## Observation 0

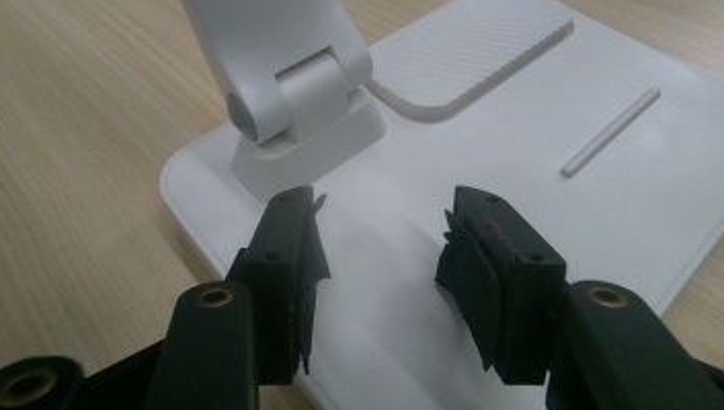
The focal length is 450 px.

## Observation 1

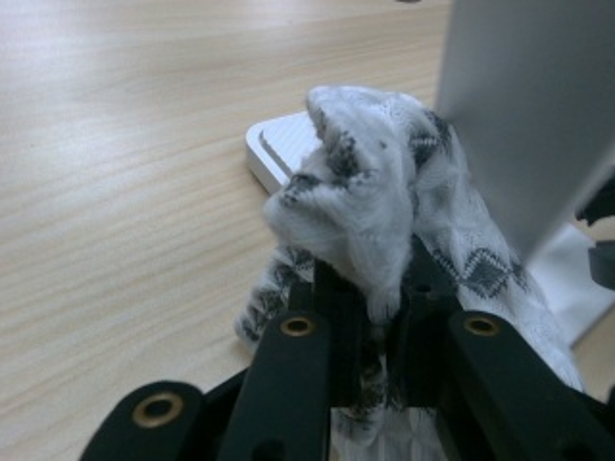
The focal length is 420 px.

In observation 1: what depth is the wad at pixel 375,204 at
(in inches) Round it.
3
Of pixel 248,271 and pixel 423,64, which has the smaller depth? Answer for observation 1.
pixel 248,271
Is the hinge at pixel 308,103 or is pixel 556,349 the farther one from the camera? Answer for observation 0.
hinge at pixel 308,103
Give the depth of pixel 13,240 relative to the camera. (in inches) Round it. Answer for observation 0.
5
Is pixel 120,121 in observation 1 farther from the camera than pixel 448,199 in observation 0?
yes
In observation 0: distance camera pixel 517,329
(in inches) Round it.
3
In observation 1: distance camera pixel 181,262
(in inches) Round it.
7
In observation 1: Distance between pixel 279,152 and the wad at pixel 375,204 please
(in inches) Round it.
5
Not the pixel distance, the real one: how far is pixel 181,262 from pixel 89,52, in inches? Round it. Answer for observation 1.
7
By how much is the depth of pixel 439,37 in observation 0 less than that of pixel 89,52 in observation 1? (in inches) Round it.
5
